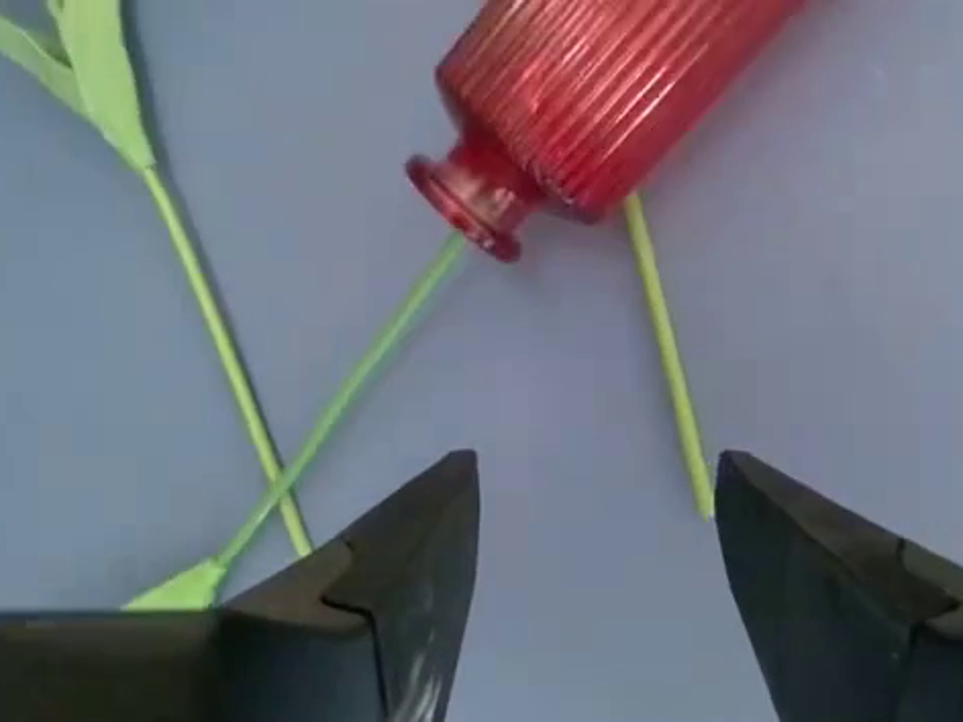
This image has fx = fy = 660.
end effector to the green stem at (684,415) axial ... 63 millimetres
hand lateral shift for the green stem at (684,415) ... right: 28 millimetres
